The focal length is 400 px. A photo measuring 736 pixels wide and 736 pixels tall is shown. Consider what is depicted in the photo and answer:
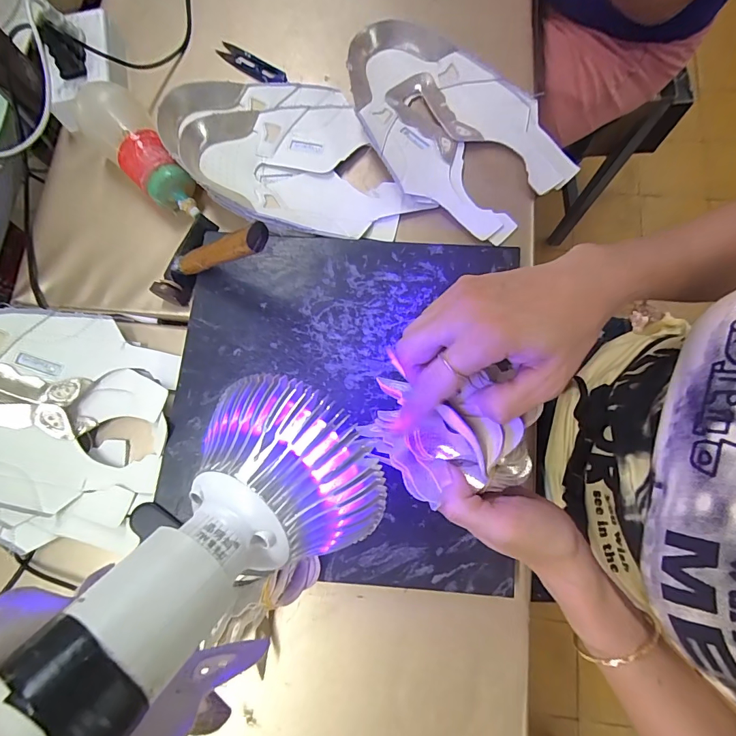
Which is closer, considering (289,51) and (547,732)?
(289,51)

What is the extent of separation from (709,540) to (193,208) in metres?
0.466

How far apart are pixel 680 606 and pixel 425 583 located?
0.179 metres

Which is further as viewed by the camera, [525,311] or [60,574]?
[60,574]

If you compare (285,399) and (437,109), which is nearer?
(285,399)

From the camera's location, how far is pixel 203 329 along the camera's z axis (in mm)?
375

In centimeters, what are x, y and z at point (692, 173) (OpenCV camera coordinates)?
(109.0, -65.4, 134.5)

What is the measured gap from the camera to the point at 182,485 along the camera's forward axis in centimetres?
34.6

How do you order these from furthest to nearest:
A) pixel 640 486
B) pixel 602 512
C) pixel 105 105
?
pixel 105 105, pixel 602 512, pixel 640 486

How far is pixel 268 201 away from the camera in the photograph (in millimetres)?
402

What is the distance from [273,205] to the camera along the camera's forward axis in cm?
40.0

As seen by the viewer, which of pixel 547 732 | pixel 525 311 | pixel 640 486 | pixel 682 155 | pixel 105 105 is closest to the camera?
pixel 525 311

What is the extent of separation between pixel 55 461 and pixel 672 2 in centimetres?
76.8

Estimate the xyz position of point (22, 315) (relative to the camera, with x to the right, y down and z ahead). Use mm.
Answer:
(-315, -47, 364)

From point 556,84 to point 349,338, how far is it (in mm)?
540

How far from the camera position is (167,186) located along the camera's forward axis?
39.4cm

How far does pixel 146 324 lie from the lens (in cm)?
41.0

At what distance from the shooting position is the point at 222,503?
146 millimetres

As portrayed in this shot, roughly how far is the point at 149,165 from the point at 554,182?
1.332 feet

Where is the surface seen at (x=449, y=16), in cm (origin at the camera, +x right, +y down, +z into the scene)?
(10.7, -46.2, 52.6)

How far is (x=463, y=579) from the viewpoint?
0.327 meters

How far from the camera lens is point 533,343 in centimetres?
20.9

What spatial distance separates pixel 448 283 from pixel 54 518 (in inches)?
16.35
